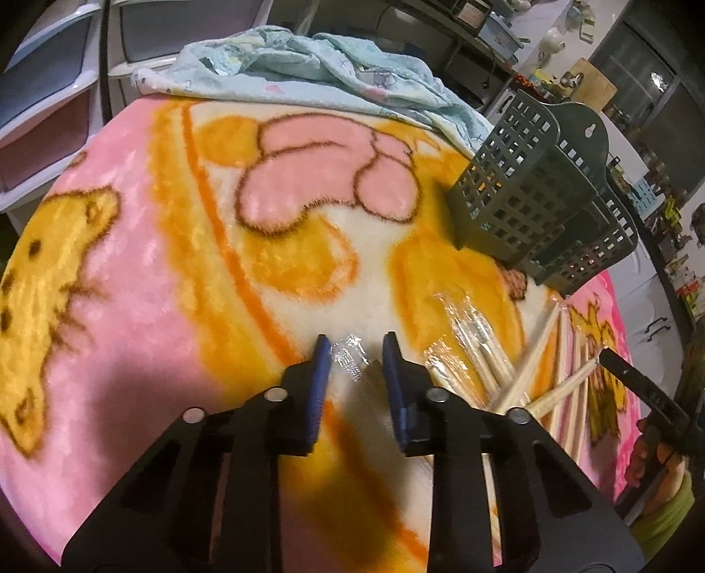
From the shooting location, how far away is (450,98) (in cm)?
34.2

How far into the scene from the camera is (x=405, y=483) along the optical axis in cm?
9.8

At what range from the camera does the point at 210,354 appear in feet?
0.325

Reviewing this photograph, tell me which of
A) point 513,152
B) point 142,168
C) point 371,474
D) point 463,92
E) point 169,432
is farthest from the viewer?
point 463,92

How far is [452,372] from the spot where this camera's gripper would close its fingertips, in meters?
0.057

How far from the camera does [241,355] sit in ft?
0.342

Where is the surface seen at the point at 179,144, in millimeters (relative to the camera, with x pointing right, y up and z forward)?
(-123, 97, 147)

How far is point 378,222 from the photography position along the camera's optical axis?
173 mm

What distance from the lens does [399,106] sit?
0.278m

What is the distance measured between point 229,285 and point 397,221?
116 millimetres

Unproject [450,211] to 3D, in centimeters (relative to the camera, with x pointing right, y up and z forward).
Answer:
(8.4, 5.9, 21.5)

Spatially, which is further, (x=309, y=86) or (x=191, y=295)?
(x=309, y=86)

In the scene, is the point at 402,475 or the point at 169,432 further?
the point at 402,475

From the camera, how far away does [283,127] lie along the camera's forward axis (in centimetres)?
19.4

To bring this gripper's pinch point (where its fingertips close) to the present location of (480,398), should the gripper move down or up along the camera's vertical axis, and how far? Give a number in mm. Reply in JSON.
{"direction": "down", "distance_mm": 32}

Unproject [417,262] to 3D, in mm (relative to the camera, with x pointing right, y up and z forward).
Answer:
(41, 12, 168)

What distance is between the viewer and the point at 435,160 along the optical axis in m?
0.259

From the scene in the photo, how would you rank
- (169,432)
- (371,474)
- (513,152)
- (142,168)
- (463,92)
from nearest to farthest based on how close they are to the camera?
1. (169,432)
2. (371,474)
3. (142,168)
4. (513,152)
5. (463,92)

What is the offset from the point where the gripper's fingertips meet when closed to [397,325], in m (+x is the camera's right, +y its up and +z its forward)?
(0.024, 0.012, 0.009)

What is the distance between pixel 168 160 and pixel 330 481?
0.204 meters

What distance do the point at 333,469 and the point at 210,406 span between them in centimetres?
5.6

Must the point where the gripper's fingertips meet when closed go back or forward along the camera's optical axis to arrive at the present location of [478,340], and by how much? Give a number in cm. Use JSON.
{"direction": "forward", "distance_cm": 2.1}

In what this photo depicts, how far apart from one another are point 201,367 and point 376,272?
0.102 meters

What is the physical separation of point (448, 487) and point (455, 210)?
206 mm

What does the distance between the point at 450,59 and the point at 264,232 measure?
1657 mm

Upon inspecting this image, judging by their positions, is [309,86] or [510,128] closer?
[510,128]

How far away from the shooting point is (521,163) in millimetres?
139
